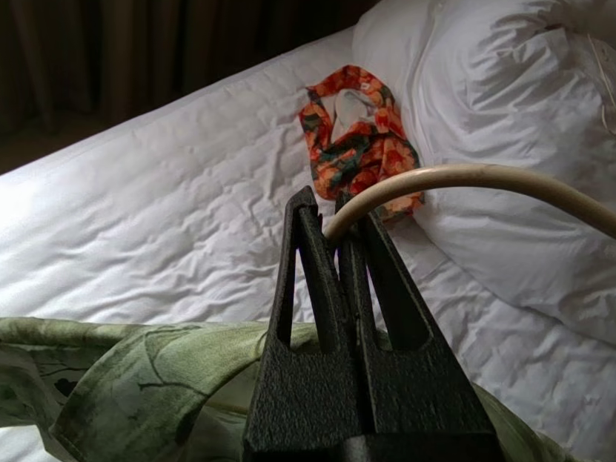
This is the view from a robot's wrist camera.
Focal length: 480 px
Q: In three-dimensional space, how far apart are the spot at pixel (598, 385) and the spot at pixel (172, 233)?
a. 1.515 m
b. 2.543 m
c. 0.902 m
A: c
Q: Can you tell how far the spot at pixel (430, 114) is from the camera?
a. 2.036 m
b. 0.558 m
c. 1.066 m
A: c
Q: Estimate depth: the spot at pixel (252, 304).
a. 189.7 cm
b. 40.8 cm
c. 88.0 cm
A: c
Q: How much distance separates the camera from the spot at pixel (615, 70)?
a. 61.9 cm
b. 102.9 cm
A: b
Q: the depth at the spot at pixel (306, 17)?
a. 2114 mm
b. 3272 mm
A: a
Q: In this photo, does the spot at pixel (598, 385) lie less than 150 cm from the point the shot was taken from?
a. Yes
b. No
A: a
